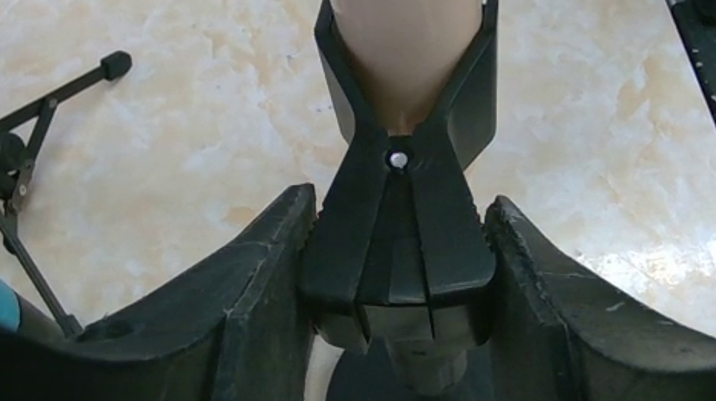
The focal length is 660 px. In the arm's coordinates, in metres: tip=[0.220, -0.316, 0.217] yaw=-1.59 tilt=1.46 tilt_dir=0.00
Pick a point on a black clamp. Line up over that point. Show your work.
Black clamp: at (397, 262)
Going straight down, the gripper lands at: (397, 211)
Gap right in the picture ~ 0.004 m
Gap up in the picture ~ -0.023 m
Picture right, in the arm's axes = (cos(yaw), sin(yaw)) = (cos(-1.59), sin(-1.59)) = (-0.019, -1.000)
Picture up, in the arm's axes = (-sin(yaw), cos(yaw)) = (1.000, -0.019)
Move = gap right * picture right + gap up * picture up = 0.004 * (-0.019, -1.000) + (-0.023) * (1.000, -0.019) = (-0.023, -0.004) m
Target = tip + move = (0.220, -0.316) + (-0.023, -0.004) = (0.197, -0.320) m
Distance to move = sqrt((-0.023)**2 + (-0.004)**2) = 0.023 m
Lined up already (within 0.02 m)? 0.023 >= 0.02, so no
